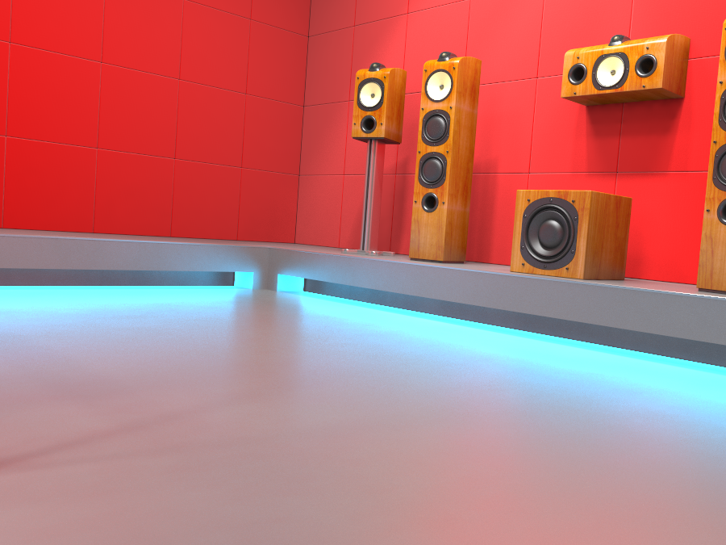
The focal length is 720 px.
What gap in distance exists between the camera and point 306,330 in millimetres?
2649

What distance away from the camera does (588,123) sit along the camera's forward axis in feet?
11.6

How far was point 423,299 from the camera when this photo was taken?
355 centimetres

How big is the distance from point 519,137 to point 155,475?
318 centimetres

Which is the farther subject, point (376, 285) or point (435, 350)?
point (376, 285)

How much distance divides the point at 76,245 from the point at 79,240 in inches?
1.2

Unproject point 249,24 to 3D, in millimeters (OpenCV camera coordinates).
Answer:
(-768, -1678, 4861)

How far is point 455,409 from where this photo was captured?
5.25 ft

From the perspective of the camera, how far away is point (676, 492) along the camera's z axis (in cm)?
115

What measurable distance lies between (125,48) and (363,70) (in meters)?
1.48

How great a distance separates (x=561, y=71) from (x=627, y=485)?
2908 mm

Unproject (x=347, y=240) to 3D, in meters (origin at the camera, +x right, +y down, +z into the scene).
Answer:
(-0.11, -0.22, 4.86)

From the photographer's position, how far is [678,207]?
3211 millimetres

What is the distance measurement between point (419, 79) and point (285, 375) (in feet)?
9.79

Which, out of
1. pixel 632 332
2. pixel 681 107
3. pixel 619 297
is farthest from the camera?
pixel 681 107

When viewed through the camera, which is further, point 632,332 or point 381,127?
point 381,127

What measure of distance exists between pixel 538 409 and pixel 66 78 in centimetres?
351

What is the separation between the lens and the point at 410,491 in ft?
3.52

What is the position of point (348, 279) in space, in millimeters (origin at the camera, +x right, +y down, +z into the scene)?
(-76, 37, 3659)

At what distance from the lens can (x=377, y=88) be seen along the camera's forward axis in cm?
389

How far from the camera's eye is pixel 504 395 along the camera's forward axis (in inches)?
70.3

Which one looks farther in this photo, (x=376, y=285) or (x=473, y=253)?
(x=473, y=253)

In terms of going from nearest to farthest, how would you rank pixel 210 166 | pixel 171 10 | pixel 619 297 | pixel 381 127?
pixel 619 297, pixel 381 127, pixel 171 10, pixel 210 166
